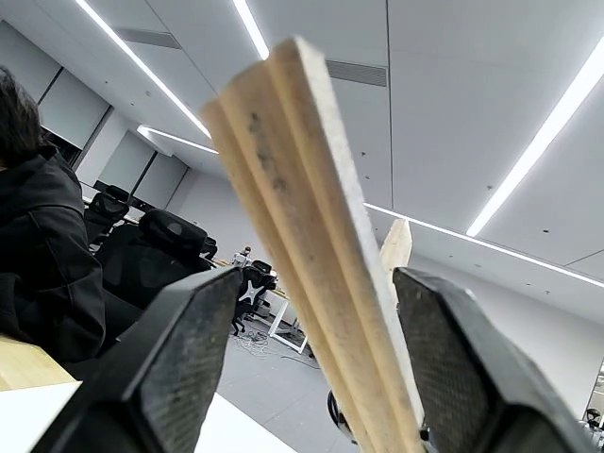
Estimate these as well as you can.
Input: distance between the wooden bar located at (311, 245) and the spot at pixel (78, 224)?
Output: 82.3 centimetres
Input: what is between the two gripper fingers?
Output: a long piece of light wood with grooves along it is between the gripper fingers.
Input: Let me know the depth of the wooden bar located at (311, 245).
Output: 10.8 centimetres
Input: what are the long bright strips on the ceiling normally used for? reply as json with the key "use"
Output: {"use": "lighting up the room"}
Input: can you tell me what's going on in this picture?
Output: a gripper with two dark fingers is at a long grooved piece of wood in an office-like room, with a person in dark clothes and some black chairs off to the left.
